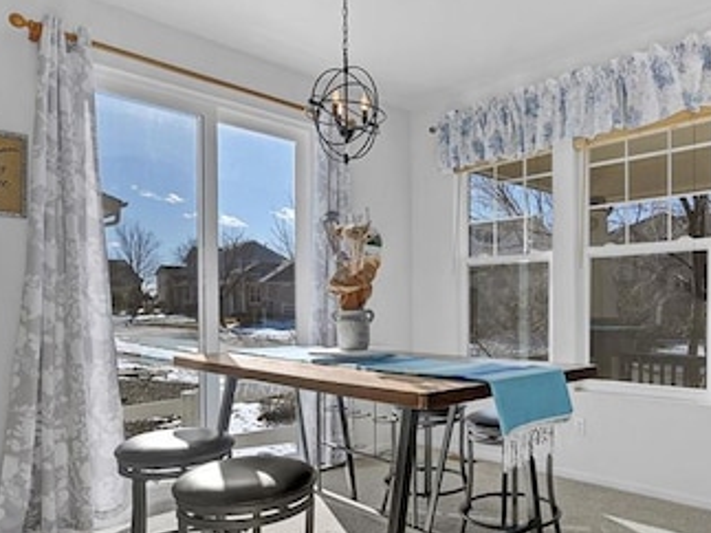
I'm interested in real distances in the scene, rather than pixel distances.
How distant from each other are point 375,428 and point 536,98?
101 inches

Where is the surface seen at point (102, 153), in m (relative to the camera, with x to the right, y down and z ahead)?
(-1.31, -0.59, 3.50)

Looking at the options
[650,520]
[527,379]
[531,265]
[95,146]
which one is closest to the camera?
[527,379]

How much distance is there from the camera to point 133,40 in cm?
357

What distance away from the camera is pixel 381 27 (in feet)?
11.8

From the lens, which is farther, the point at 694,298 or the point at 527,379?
the point at 694,298

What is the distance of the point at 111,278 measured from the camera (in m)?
3.43

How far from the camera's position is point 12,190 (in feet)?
10.2

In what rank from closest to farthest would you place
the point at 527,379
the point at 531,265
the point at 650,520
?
the point at 527,379 < the point at 650,520 < the point at 531,265

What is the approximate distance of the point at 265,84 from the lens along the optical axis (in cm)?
413

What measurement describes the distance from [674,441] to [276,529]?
2.22 meters

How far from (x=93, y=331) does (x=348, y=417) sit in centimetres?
171

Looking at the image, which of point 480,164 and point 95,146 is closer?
point 95,146

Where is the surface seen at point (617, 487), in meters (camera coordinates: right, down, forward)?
(1.60, 1.35, 3.31)

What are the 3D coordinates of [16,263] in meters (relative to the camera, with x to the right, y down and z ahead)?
(-1.56, 0.00, 3.10)

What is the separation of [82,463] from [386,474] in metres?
1.77

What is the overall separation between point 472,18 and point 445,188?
1.43 metres

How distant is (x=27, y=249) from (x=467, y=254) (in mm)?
2759

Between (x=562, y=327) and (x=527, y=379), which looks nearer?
(x=527, y=379)

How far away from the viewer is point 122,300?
11.4 feet

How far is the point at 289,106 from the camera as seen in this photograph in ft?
13.7

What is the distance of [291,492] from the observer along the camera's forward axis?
5.46 ft

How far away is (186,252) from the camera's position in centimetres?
375
